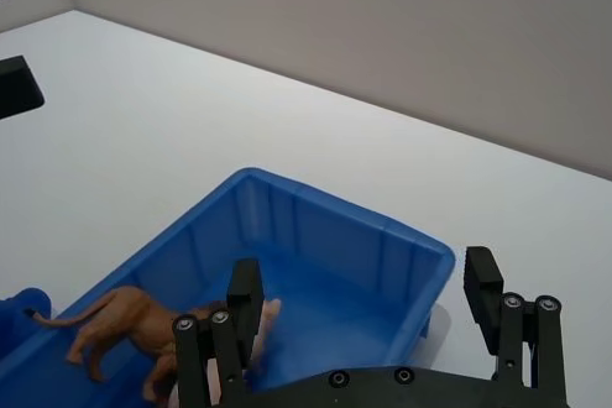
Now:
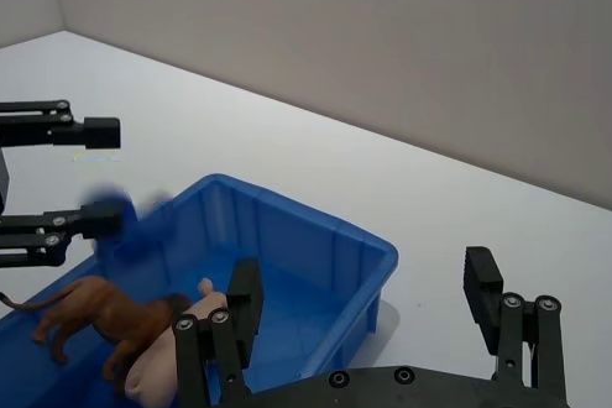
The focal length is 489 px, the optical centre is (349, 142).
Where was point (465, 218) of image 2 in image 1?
[511, 208]
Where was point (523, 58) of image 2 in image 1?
[575, 36]
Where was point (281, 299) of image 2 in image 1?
[324, 302]
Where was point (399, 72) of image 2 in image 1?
[435, 51]
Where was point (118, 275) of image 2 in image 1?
[152, 282]
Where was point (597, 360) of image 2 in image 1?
out of view
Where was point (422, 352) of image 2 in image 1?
[478, 359]
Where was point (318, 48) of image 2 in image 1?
[346, 27]
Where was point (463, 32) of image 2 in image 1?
[507, 8]
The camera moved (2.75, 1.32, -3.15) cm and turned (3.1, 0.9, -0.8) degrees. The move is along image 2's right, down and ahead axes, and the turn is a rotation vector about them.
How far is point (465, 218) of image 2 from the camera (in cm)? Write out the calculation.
Same point in image 1: (511, 208)
Lens distortion: small
With the camera's turn undone = (511, 208) rotated by (-3.1, -0.9, 0.8) degrees = (503, 237)
Disparity in x = 503 - 465 = 38 px
Pixels from centre = 503 - 349 = 154 px
Depth = (focal length · move right - pixels from centre · move ahead) / disparity = (489 · 2.75 - 154 · (-3.15)) / 38 = (1344.75 - (-485.1)) / 38 = 1829.85 / 38 = 48.2 cm
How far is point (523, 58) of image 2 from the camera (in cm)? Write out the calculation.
Same point in image 1: (575, 36)
Lens distortion: small
With the camera's turn undone = (575, 36) rotated by (-3.1, -0.9, 0.8) degrees = (565, 67)
Disparity in x = 565 - 523 = 42 px
Pixels from centre = 565 - 349 = 216 px
Depth = (focal length · move right - pixels from centre · move ahead) / disparity = (489 · 2.75 - 216 · (-3.15)) / 42 = (1344.75 - (-680.4)) / 42 = 2025.15 / 42 = 48.2 cm
